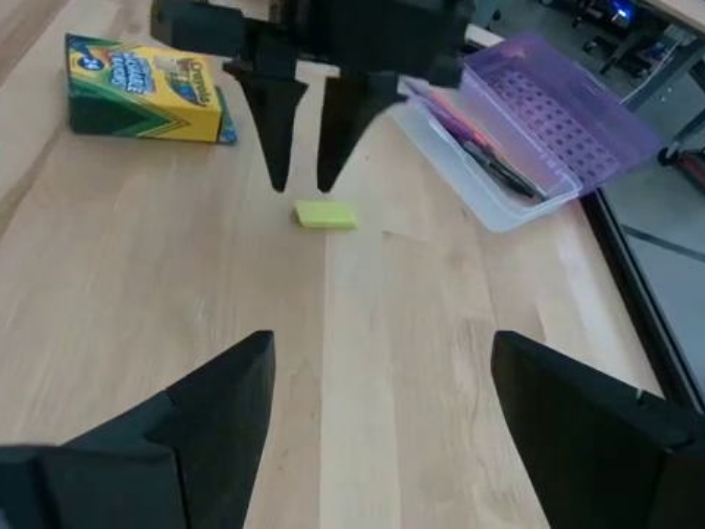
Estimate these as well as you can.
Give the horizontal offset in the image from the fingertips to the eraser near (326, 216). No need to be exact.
left: 2 centimeters

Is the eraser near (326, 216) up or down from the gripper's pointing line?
down

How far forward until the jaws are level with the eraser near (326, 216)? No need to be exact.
about 25 centimeters

